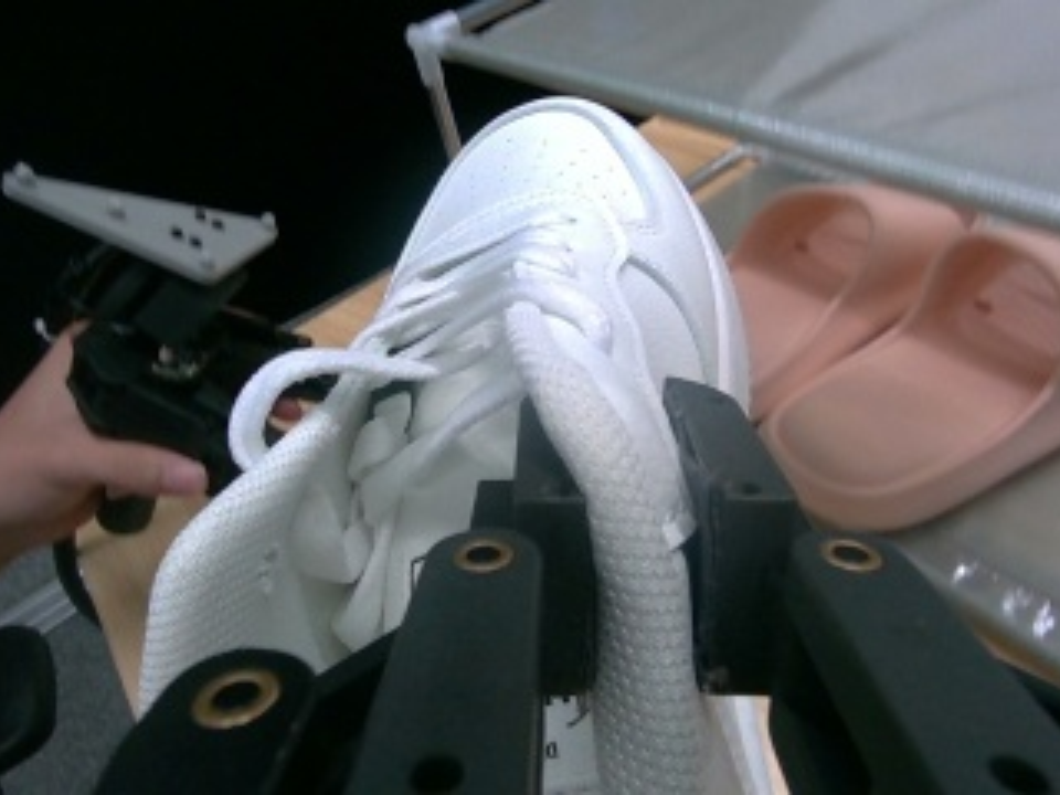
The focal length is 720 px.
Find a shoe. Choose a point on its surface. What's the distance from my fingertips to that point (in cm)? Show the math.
Where the fingertips would meet: pixel (618, 451), depth ≈ 11.2 cm
Shoe: pixel (1038, 339), depth ≈ 37.1 cm
Ahead = object depth - fingertip depth = 37.1 - 11.2 = 25.9 cm
Right of the fingertips ≈ 23.9 cm
Down from the fingertips ≈ -3.9 cm
Straight-line distance = √(ahead² + right² + down²) = √(25.9² + 23.9² + (-3.9)²) = 35.5 cm
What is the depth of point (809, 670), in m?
0.07
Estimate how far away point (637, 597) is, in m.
0.08
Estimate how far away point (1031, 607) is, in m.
0.29
